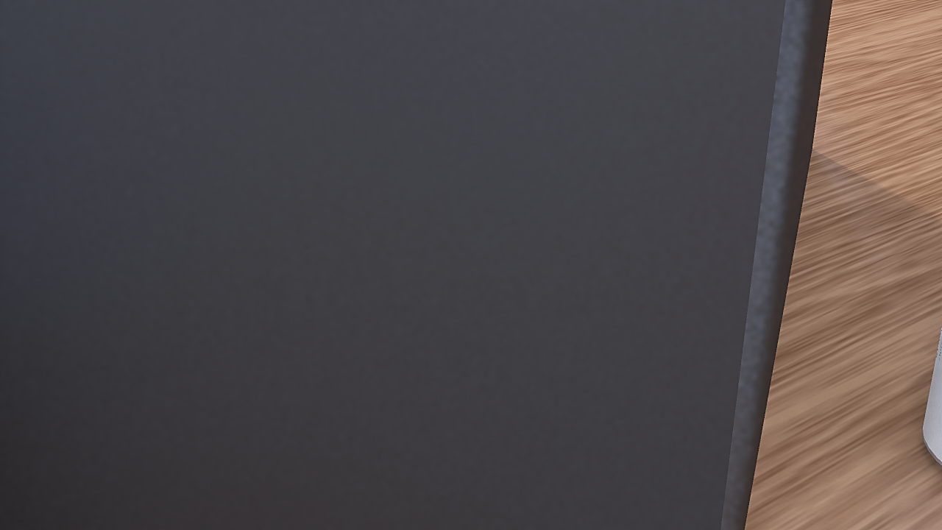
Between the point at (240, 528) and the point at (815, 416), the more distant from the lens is the point at (815, 416).
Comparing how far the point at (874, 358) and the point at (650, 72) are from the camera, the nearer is the point at (650, 72).
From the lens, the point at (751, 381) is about 196 millimetres away.
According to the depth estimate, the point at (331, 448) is 174 millimetres from the camera.
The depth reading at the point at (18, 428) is 188 millimetres.
